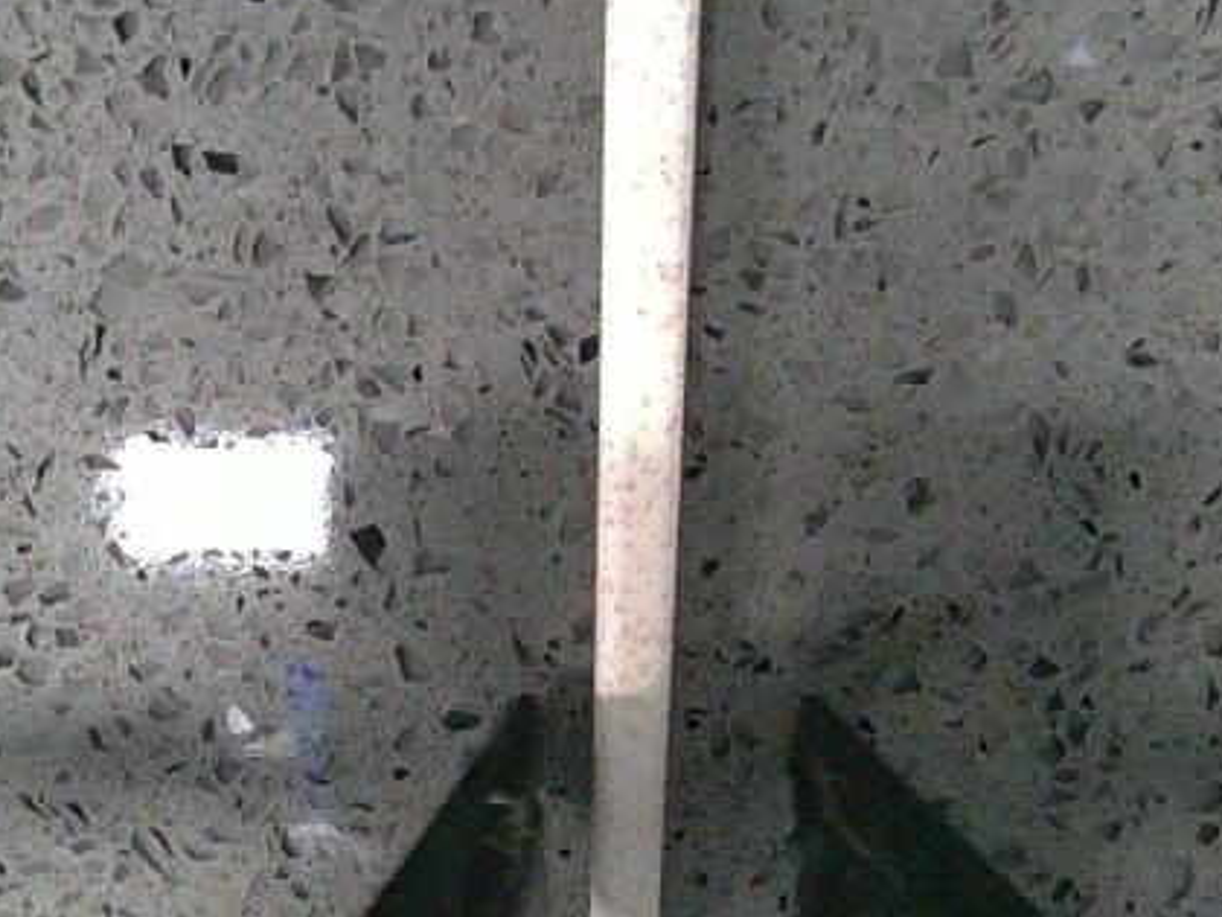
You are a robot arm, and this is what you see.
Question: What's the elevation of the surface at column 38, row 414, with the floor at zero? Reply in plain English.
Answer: Its height is 0 millimeters.

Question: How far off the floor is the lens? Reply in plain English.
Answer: The camera is at 92 millimeters.

